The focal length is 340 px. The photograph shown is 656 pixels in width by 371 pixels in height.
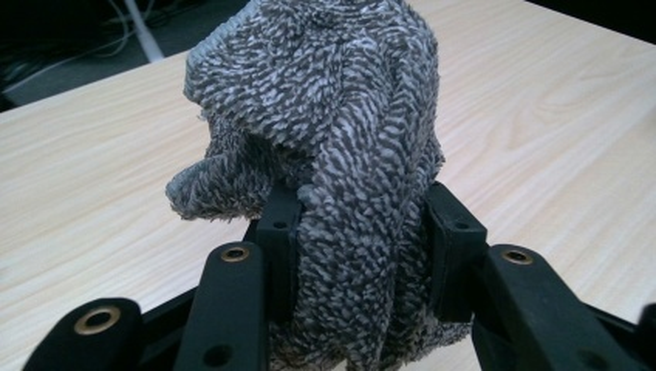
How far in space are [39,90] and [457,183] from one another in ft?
6.045

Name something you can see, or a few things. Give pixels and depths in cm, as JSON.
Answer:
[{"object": "cloth", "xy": [333, 122], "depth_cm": 7.6}]

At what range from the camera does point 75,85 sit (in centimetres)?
146.6

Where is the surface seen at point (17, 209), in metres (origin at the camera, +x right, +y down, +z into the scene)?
(-0.253, 0.019, 0.272)

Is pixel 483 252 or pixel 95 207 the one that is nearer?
pixel 483 252

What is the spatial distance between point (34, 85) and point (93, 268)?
1.745 m

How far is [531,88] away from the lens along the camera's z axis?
0.360 m

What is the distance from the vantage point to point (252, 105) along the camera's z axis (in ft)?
0.259

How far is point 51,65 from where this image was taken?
157.9cm

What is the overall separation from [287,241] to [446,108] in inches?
12.32

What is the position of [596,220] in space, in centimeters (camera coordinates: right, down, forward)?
(20.3, 2.6, 25.2)

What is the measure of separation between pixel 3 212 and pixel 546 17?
65.3 cm

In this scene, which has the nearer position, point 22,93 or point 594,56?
point 594,56

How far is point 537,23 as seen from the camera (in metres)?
0.452

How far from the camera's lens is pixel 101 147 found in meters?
0.317

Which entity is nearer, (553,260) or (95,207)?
(553,260)

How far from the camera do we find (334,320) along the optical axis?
0.232 ft

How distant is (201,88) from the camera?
0.268 feet
